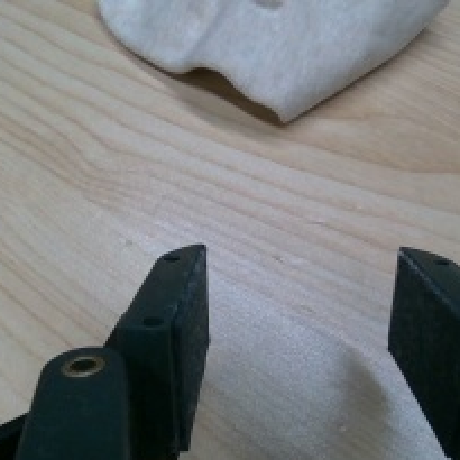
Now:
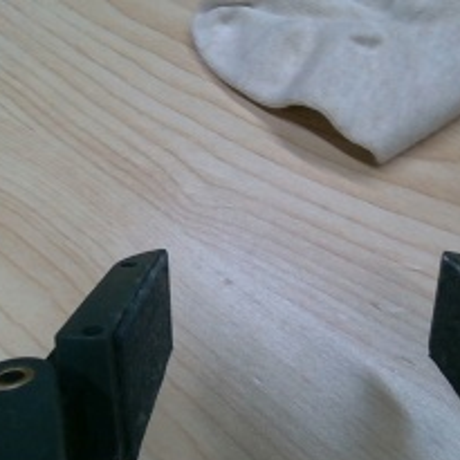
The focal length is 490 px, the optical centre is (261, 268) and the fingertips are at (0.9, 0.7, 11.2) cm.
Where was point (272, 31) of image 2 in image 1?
out of view
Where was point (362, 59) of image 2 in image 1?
[264, 21]
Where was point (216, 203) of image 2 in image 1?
[119, 168]
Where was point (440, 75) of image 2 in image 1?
[340, 34]
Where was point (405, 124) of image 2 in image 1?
[305, 82]
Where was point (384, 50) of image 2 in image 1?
[286, 12]
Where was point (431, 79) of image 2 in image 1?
[331, 38]
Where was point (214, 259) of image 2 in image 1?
[115, 221]
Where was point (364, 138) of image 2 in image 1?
[265, 96]
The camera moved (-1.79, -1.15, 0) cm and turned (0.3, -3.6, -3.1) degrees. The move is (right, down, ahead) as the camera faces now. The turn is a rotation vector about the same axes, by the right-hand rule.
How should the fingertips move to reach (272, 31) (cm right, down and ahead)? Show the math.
Same point in image 1: out of view, so can't triangulate
Depth by eye ≈ 18.7 cm
Right of the camera = (x − centre x) × depth / focal length = (272 − 261) × 18.7 / 490 = 0.4 cm
Down from the camera = (y − centre y) × depth / focal length = (31 − 268) × 18.7 / 490 = -9.0 cm
Offset = (right, down, depth) − fingertips = (0.4, -9.0, 18.7) − (0.9, 0.7, 11.2) = (-0.5, -9.7, 7.5) cm
Between the fingers? no
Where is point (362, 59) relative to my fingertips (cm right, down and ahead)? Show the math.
Same point in image 1: (264, 21)
Lens distortion: small
With the camera's turn undone = (264, 21) rotated by (-0.3, 3.6, 3.1) degrees = (308, 25)
Shift in x = 308 − 362 = -54 px
Pixels from centre = 308 − 261 = 47 px
Depth = (focal length × move right − pixels from centre × move ahead) / shift = (490 × (-1.79) − 47 × 0) / (-54) = (-877.1 − 0) / (-54) = -877.1 / (-54) = 16.2 cm
Right of the camera = (x − centre x) × depth / focal length = (362 − 261) × 16.2 / 490 = 3.3 cm
Down from the camera = (y − centre y) × depth / focal length = (59 − 268) × 16.2 / 490 = -6.9 cm
Offset = (right, down, depth) − fingertips = (3.3, -6.9, 16.2) − (0.9, 0.7, 11.2) = (2.4, -7.6, 5.0) cm
Between the fingers? no
